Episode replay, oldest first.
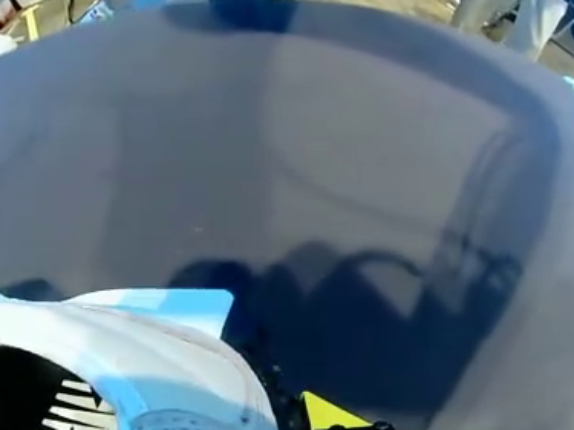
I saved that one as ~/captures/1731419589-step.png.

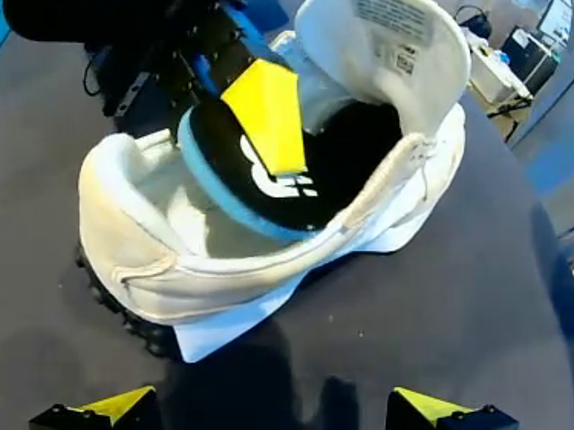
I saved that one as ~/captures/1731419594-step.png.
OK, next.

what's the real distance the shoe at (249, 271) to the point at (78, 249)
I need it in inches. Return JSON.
{"value_in": 5.9}

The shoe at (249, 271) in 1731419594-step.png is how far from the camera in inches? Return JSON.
{"value_in": 4.2}

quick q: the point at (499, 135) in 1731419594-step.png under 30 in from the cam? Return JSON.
{"value": true}

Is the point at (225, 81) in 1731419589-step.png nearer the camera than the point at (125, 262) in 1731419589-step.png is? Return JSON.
{"value": false}

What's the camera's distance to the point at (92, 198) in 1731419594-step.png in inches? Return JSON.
{"value_in": 4.2}

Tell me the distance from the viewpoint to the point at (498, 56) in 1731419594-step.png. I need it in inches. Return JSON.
{"value_in": 68.9}

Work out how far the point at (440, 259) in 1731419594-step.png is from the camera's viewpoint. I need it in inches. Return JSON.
{"value_in": 8.8}

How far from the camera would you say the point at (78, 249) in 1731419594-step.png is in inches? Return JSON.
{"value_in": 7.3}

